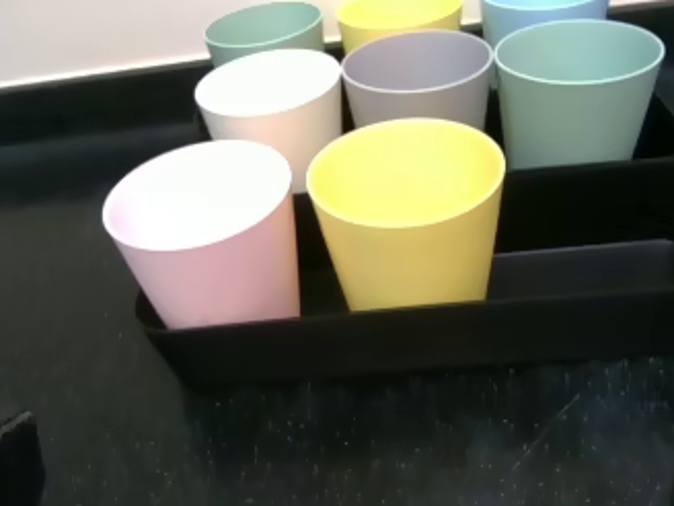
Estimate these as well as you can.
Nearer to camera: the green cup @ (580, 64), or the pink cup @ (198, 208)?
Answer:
the pink cup
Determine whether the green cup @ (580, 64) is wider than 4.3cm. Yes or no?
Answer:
yes
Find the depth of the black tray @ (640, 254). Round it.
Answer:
33cm
